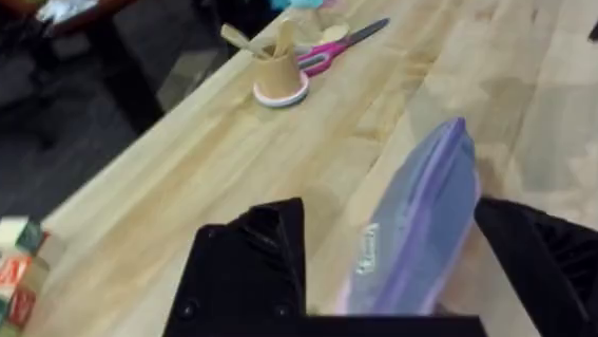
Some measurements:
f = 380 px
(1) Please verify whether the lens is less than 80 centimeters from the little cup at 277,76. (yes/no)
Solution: yes
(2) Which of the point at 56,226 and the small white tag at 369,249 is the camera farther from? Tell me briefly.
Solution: The point at 56,226 lies farther out.
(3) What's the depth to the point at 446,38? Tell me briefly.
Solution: The camera is 60 centimeters from the point at 446,38.
